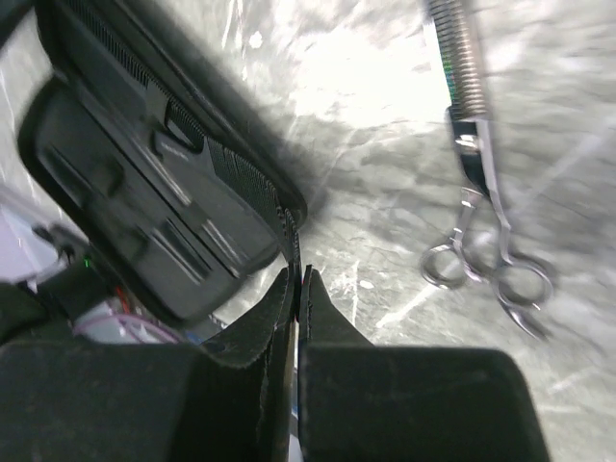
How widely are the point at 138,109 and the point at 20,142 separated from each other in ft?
0.494

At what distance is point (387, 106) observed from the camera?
0.526 ft

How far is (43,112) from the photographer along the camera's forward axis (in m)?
0.282

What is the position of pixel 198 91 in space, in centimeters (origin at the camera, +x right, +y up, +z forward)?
(-6.2, 7.3, 20.1)

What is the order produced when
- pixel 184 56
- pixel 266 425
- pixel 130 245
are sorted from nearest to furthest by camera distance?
pixel 266 425 → pixel 184 56 → pixel 130 245

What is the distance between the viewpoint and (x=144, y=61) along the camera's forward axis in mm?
202

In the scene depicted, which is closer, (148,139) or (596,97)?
(596,97)

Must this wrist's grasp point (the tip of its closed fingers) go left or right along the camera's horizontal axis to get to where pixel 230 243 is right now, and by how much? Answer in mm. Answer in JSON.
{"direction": "left", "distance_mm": 53}

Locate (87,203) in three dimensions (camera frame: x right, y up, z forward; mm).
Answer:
(-196, 22, 322)

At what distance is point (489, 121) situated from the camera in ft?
0.461

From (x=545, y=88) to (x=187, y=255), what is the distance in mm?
253

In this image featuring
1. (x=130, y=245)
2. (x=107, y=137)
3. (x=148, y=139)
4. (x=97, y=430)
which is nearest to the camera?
(x=97, y=430)

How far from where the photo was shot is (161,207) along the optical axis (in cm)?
27.5

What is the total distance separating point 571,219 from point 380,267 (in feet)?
0.308

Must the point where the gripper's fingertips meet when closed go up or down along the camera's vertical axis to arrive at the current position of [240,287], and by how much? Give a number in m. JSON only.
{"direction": "down", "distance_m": 0.027}

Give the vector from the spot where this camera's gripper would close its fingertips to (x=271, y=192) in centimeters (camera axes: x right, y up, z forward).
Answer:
(-1.7, 3.8, 4.8)

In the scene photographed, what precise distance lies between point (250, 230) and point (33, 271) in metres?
0.663

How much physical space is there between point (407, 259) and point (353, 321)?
0.072 m

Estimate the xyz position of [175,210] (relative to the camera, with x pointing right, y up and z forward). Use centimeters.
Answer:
(-9.9, 1.3, 26.7)

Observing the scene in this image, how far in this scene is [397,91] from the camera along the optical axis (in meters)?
0.155

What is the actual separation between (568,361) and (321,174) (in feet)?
0.484

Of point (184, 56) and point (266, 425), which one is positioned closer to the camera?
point (266, 425)

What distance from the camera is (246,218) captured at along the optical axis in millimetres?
234

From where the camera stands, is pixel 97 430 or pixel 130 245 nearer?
pixel 97 430

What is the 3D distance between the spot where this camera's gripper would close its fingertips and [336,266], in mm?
82

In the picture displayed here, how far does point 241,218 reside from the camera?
0.238 m

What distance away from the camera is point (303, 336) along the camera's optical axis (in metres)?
0.081
